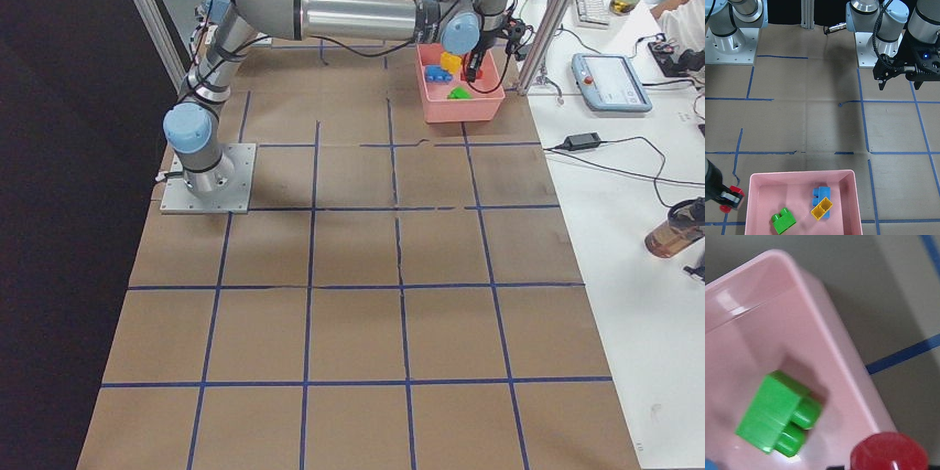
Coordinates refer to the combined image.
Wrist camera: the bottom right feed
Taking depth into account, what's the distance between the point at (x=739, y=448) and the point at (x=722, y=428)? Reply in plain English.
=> Close to 0.026 m.
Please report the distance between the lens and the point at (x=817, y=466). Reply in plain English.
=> The depth is 0.386 m.
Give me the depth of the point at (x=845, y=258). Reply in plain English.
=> 0.357 m.
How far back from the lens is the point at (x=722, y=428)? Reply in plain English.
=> Approximately 0.404 m.
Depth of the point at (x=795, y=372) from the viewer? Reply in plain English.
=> Maybe 0.379 m.
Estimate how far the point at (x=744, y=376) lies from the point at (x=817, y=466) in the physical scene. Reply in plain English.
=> 0.111 m or so.
